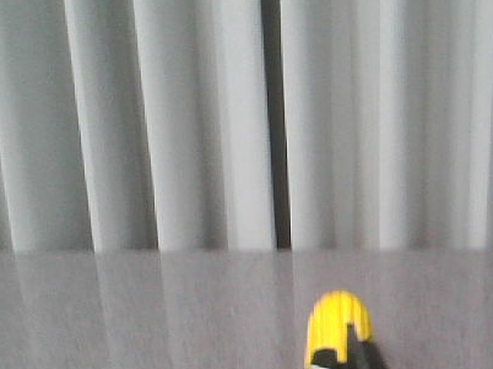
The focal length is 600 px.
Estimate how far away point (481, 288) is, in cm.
63.1
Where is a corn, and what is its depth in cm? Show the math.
Location: (337, 318)
Endpoints: (307, 329), (370, 329)
Apparent size = 370 - 307 = 63 px
Real size: about 4.7 cm
Distance from the camera = focal length * real size / apparent size = 600 * 4.7 / 63 = 44.8 cm
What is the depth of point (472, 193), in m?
0.746
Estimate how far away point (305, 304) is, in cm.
59.6
